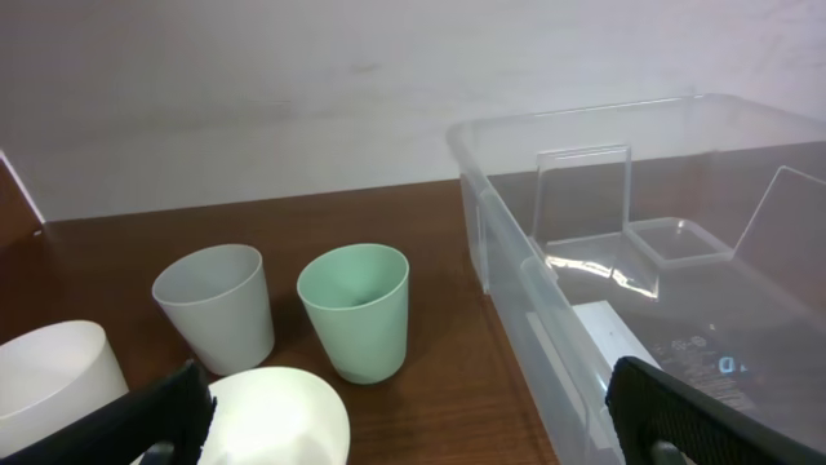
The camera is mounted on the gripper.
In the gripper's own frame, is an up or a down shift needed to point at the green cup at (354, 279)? down
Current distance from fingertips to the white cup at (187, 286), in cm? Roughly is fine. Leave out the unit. 30
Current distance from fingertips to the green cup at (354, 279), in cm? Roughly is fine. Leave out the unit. 24
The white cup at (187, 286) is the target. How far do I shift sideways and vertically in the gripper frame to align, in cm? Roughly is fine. 18 to the left; 11 down
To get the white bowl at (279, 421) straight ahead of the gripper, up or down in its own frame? down
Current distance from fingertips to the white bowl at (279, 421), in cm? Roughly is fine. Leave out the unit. 21
